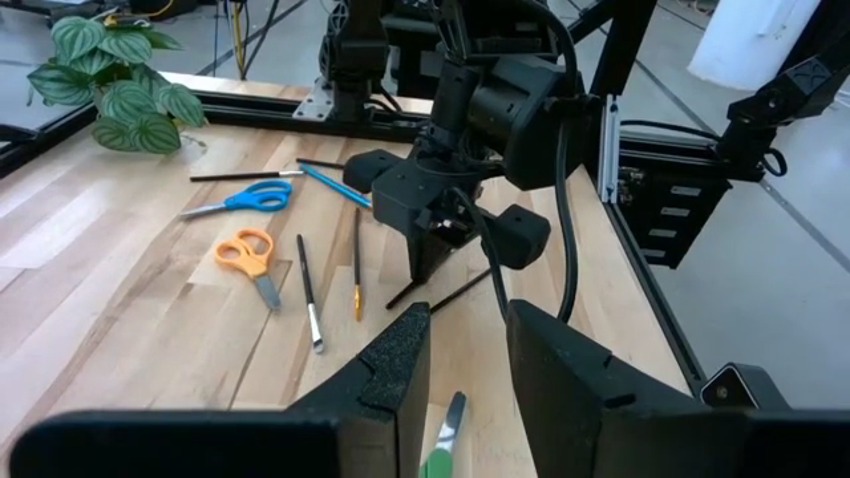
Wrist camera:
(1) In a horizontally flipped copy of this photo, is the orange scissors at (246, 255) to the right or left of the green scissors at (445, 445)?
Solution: Right
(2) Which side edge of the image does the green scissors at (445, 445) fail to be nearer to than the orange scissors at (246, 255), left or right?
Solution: Left
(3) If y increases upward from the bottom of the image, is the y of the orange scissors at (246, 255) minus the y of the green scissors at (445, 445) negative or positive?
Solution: Positive
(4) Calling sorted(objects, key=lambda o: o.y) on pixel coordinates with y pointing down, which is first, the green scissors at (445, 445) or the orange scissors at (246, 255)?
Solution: The orange scissors
